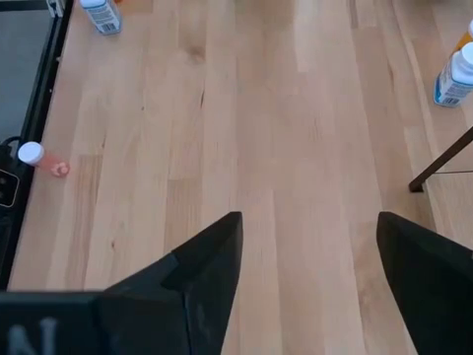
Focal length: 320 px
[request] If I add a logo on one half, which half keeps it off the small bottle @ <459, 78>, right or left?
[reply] left
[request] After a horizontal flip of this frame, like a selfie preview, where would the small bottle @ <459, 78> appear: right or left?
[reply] left
